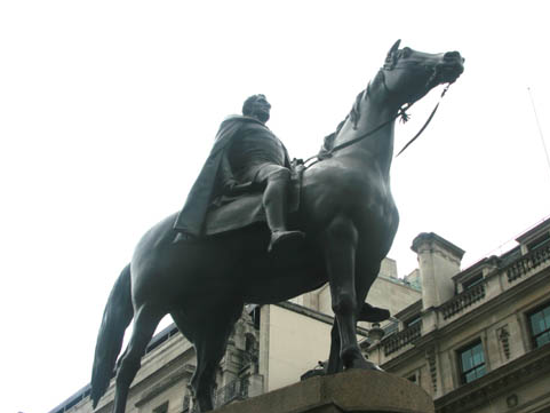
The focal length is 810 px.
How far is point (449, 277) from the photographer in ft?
121

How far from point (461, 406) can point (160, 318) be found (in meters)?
23.2

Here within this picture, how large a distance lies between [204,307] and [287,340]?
34827mm

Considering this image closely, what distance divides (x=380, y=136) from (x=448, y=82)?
0.94 metres

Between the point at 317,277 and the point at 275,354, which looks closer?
the point at 317,277

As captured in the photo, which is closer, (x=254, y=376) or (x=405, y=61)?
(x=405, y=61)

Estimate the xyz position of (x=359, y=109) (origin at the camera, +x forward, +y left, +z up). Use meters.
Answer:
(8.93, -0.93, 1.07)

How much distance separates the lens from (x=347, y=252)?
7509mm

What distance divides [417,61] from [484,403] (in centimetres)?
2304

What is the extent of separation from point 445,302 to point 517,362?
5.85 metres

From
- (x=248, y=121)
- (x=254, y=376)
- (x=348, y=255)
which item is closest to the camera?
(x=348, y=255)

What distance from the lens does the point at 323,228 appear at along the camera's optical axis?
771 centimetres

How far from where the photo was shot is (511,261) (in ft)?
107

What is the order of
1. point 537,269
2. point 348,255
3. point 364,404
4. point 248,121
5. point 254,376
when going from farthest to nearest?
point 254,376 → point 537,269 → point 248,121 → point 348,255 → point 364,404

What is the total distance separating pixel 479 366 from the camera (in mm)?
30634

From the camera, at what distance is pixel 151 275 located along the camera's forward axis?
8735 millimetres

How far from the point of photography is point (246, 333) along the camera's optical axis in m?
45.3

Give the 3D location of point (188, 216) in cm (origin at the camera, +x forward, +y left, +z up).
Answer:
(852, 90, -11)

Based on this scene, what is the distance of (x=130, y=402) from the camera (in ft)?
161

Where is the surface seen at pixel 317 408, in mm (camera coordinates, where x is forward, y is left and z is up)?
(5951, -311, -1489)

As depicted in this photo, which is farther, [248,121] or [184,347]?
[184,347]

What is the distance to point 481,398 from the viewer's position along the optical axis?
1147 inches

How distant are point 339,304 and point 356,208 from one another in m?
0.96
